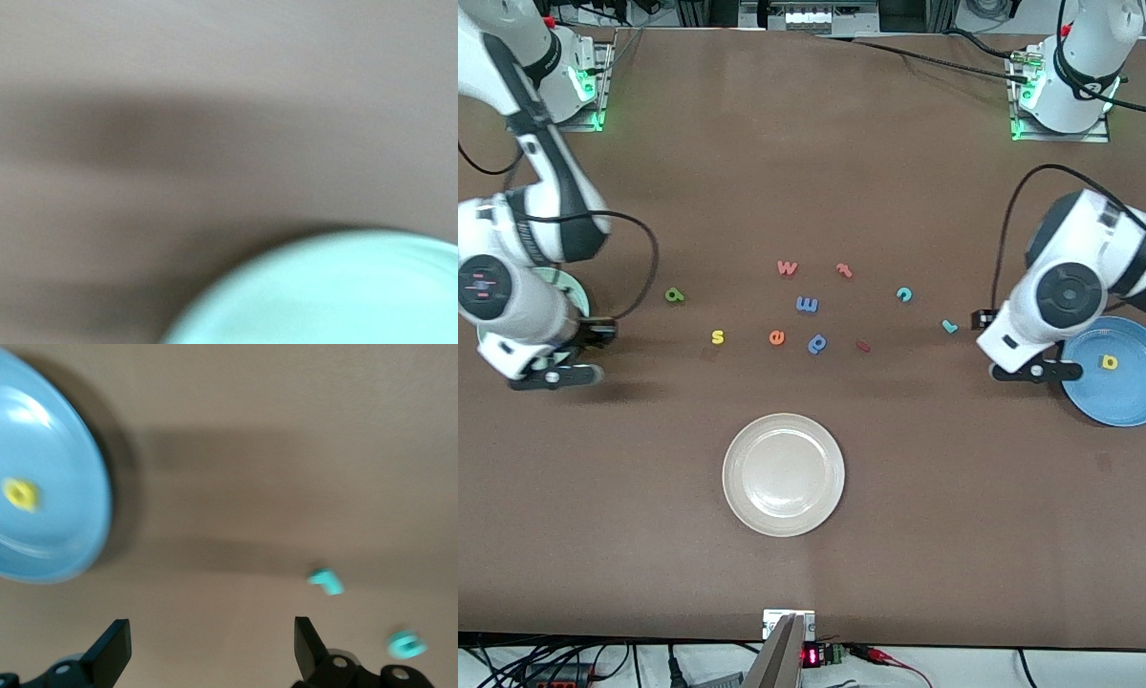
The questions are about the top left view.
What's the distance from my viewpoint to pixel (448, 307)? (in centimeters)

The range from the camera to pixel (448, 307) is 24 centimeters.

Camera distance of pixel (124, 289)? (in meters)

From the lens, pixel (124, 289) is about 0.23 meters away.

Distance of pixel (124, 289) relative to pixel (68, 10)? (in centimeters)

Pixel (68, 10) and pixel (124, 289) are 13 centimeters apart.

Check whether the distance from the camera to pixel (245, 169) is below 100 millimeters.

nope

